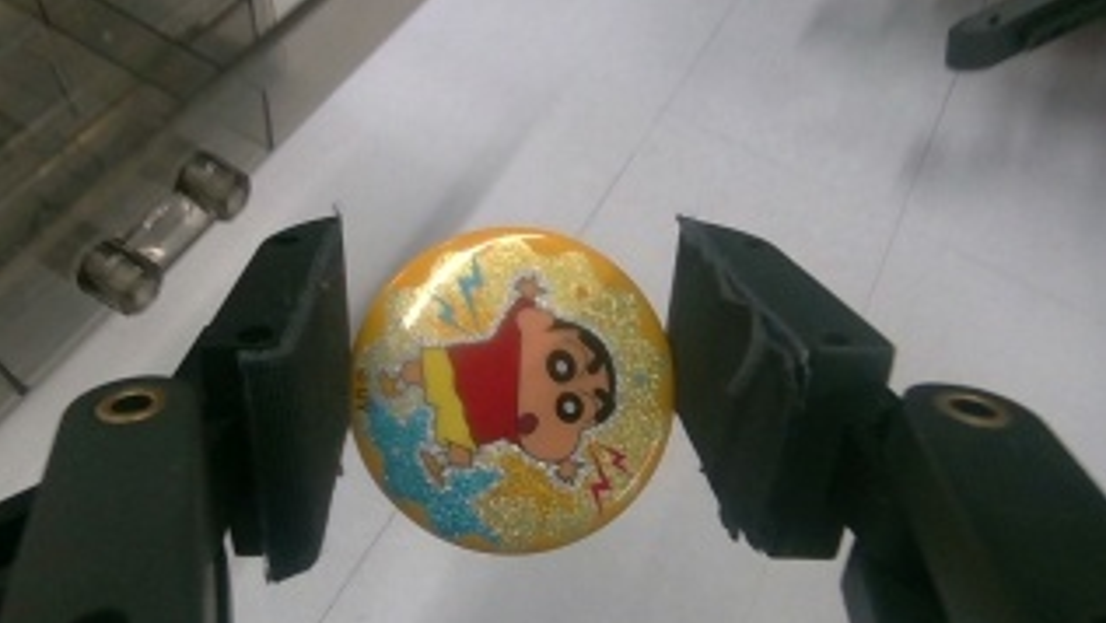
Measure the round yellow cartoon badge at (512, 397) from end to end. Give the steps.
True span ~ 3.9 cm
Endpoints: (512, 229), (512, 551)
Span in the image = 551 - 229 = 322 px
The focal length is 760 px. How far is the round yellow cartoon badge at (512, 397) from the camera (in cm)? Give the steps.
Distance from the camera = focal length * true span / span in the image = 760 * 3.9 / 322 = 9.2 cm
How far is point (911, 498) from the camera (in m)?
0.065
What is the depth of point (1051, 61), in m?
0.322
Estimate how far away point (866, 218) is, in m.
0.268
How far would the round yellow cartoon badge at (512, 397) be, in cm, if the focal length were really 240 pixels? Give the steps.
Distance from the camera = focal length * true span / span in the image = 240 * 3.9 / 322 = 2.9 cm
